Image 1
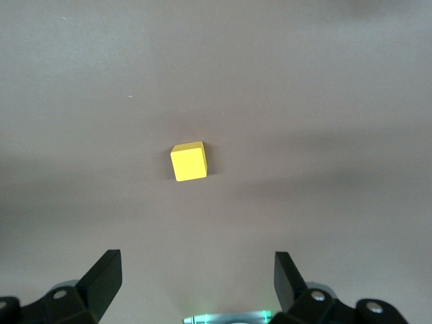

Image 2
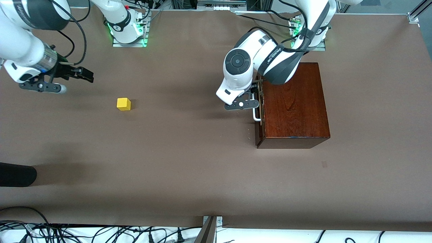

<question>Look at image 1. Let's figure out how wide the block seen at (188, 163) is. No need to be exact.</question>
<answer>5 centimeters</answer>
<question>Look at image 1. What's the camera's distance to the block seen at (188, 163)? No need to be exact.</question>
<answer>41 centimeters</answer>
